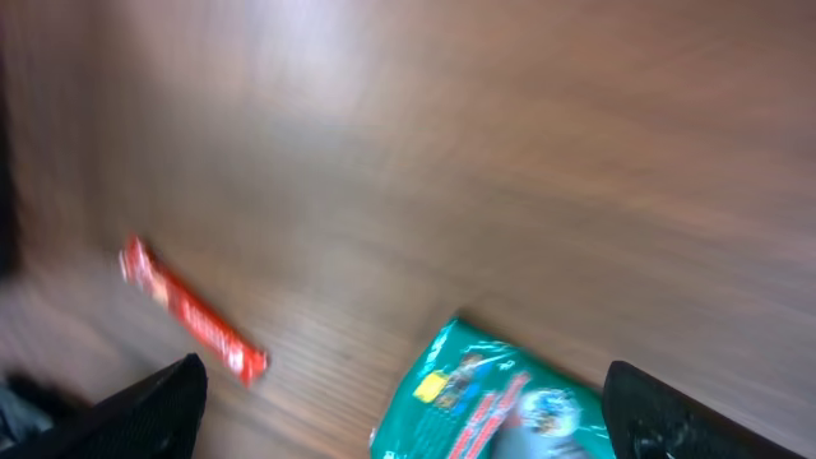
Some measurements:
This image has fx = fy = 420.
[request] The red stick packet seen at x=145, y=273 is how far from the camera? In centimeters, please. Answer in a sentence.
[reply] The red stick packet seen at x=145, y=273 is at a depth of 35.6 cm.
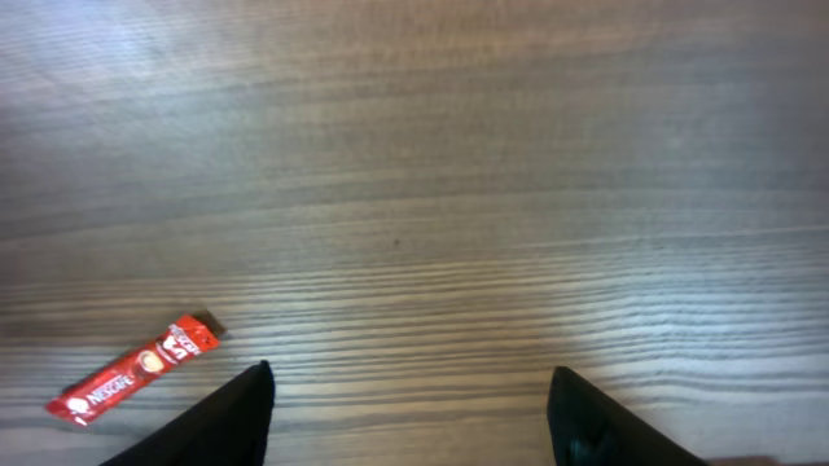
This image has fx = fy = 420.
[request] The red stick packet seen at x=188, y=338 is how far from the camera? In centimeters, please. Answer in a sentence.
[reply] The red stick packet seen at x=188, y=338 is at a depth of 29.5 cm.
